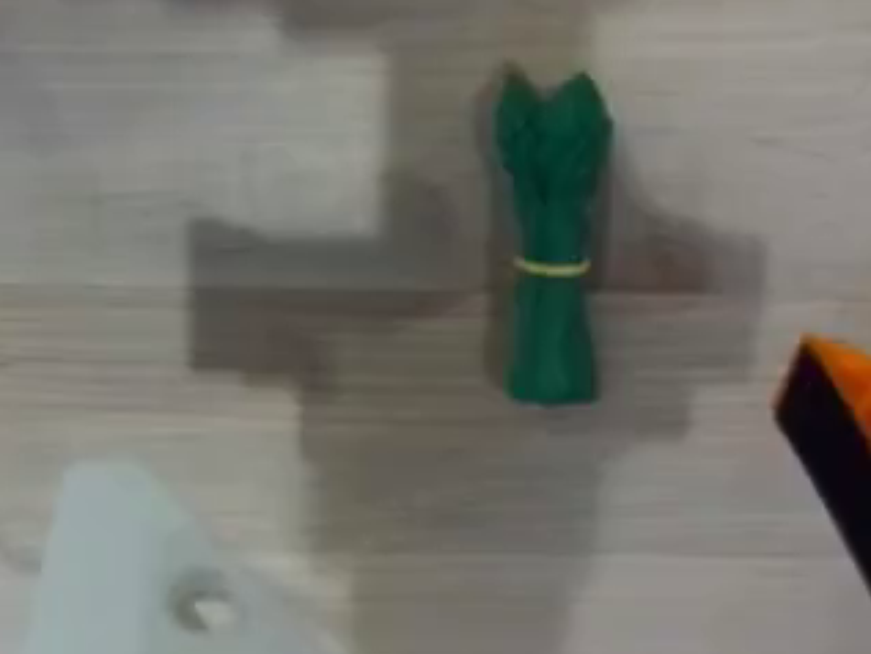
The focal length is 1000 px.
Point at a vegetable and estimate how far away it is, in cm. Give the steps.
Location: (553, 232)
Opposite edges: (552, 89), (552, 405)
Size in the image = 405 - 89 = 316 px
Physical size ~ 9.6 cm
Distance from the camera = focal length * physical size / size in the image = 1000 * 9.6 / 316 = 30.4 cm
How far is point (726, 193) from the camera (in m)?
0.317
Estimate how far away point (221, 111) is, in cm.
31.1
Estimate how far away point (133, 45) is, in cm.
30.8
